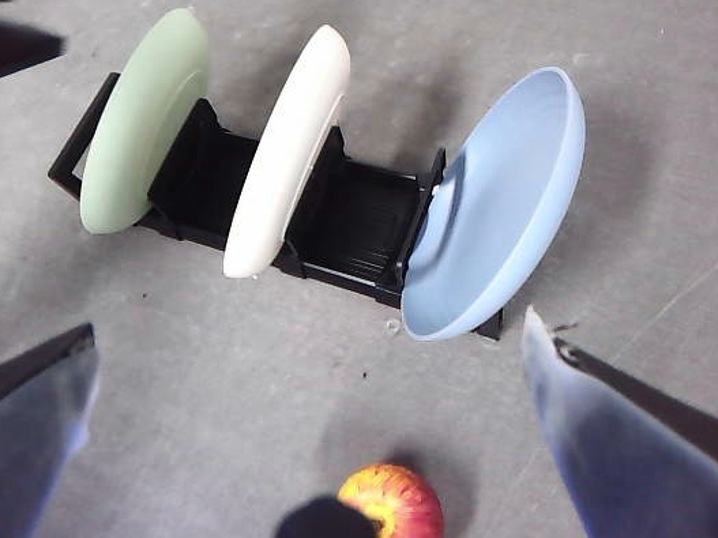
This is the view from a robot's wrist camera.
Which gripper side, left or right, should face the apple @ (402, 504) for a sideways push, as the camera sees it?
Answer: right
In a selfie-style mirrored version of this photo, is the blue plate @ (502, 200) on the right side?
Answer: no
